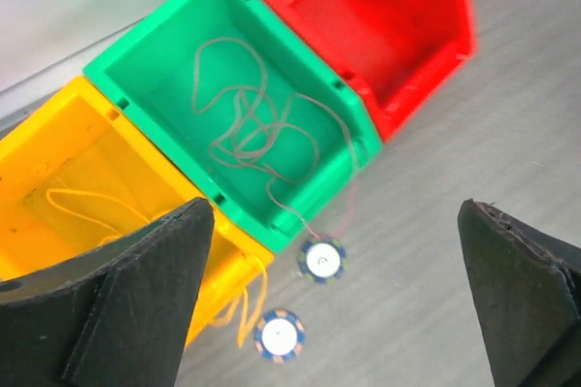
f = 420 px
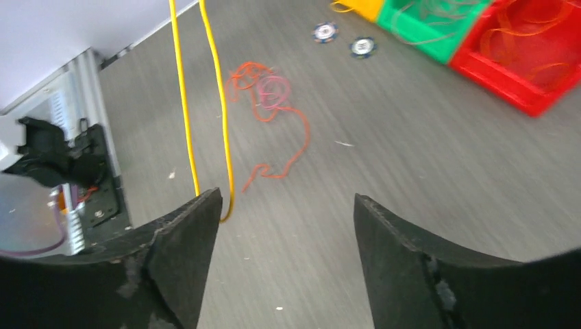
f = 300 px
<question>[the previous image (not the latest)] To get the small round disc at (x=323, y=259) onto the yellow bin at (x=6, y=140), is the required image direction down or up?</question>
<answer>up</answer>
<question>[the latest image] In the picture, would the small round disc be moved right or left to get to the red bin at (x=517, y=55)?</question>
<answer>right</answer>
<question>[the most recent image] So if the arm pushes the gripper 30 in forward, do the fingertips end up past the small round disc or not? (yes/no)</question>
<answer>Yes.</answer>
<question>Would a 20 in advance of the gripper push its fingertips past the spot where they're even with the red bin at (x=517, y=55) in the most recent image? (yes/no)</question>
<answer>Yes.</answer>
